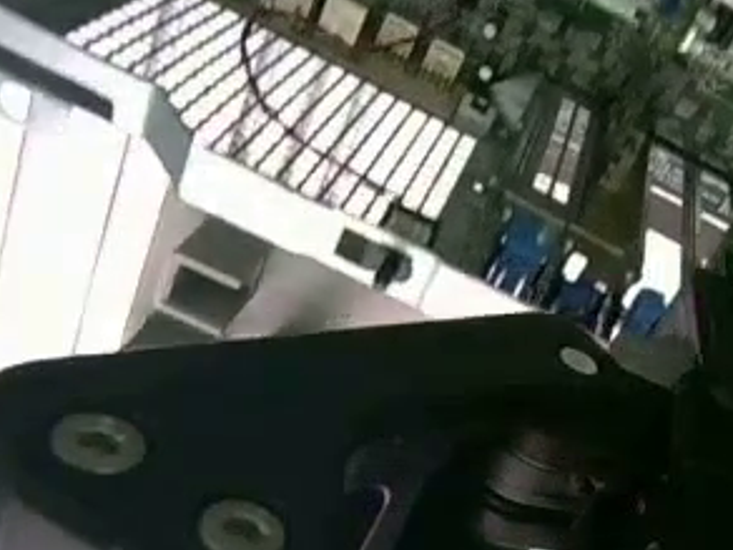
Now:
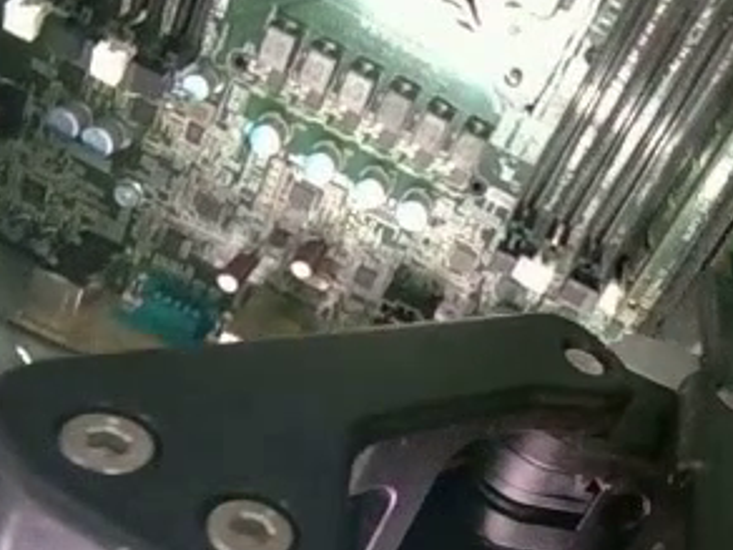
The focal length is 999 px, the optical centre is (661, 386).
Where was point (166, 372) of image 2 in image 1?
on the gripper
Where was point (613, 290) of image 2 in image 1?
out of view
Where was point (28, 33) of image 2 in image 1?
out of view
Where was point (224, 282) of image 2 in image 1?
out of view
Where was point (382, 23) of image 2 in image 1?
out of view
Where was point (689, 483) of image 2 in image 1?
on the gripper
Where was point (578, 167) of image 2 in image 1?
out of view
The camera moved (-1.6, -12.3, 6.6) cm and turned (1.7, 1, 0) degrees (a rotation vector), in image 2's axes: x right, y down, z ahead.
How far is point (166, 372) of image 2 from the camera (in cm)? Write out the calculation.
Same point in image 1: it moves with the camera, so can't triangulate
Depth ~ 8.3 cm
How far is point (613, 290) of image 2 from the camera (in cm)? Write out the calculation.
Same point in image 1: out of view, so can't triangulate
Depth ~ 26.4 cm
